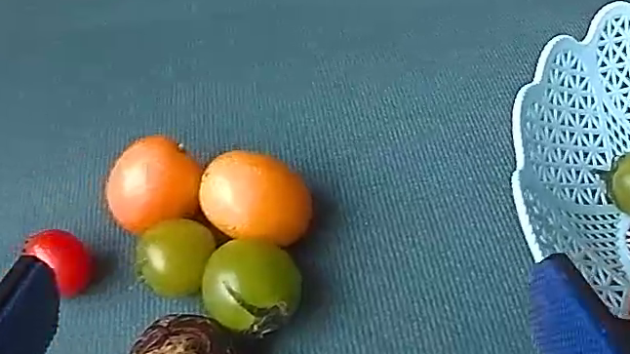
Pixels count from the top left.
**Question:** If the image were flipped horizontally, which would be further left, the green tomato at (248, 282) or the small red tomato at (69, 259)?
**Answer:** The green tomato

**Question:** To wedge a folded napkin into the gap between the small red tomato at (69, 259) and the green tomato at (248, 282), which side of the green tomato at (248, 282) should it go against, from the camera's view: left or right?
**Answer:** Left

